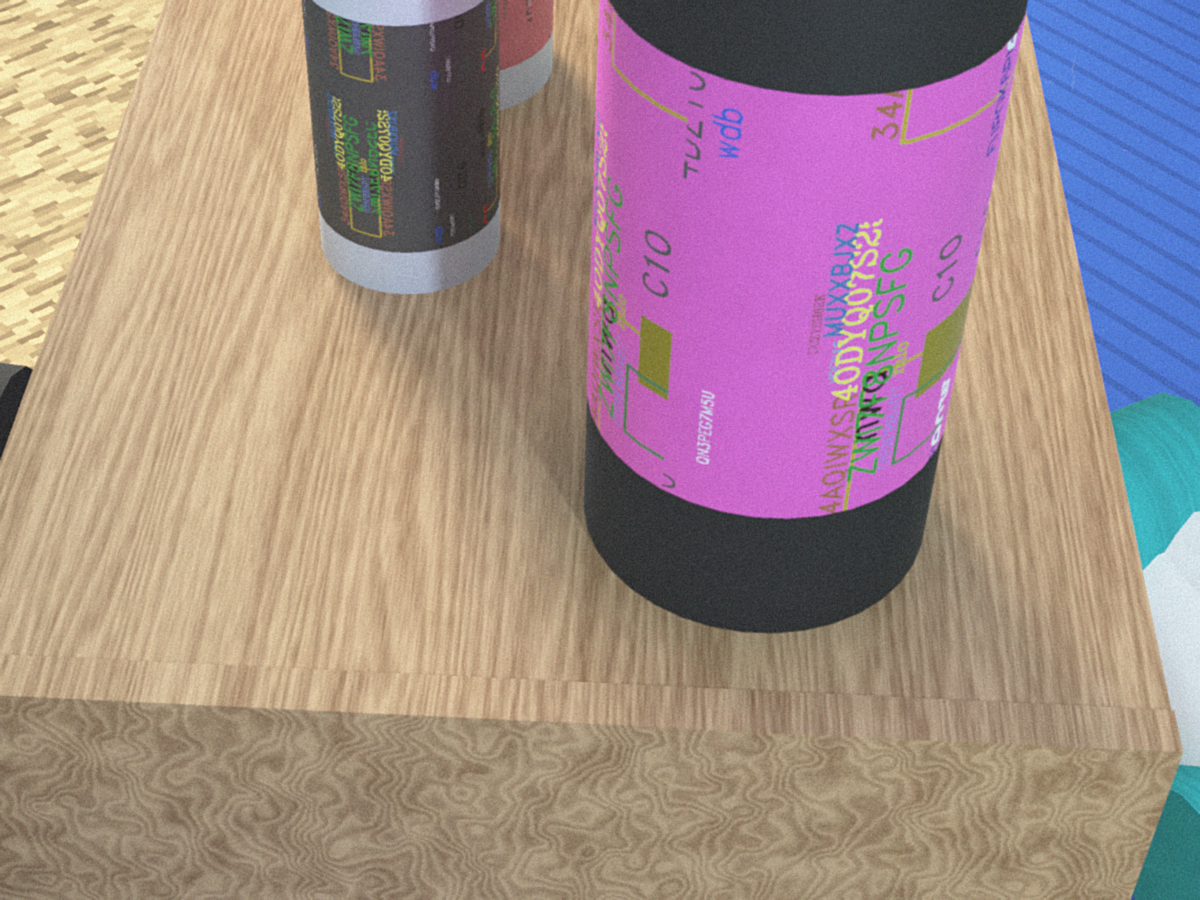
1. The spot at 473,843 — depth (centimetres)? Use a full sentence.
The spot at 473,843 has a depth from the camera of 51.4 cm.
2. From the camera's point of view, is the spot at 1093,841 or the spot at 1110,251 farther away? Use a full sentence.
Between the spot at 1110,251 and the spot at 1093,841, the more distant from the lens is the spot at 1110,251.
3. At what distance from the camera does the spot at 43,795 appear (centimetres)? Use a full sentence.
The camera is separated from the spot at 43,795 by 50.7 cm.
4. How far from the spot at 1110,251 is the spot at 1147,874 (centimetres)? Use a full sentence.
The spot at 1110,251 lies at a distance from the spot at 1147,874 of about 60.1 cm.
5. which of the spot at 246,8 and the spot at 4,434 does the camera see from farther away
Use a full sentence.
Comparing how far the spot at 246,8 and the spot at 4,434 are from the camera, the farther is the spot at 4,434.
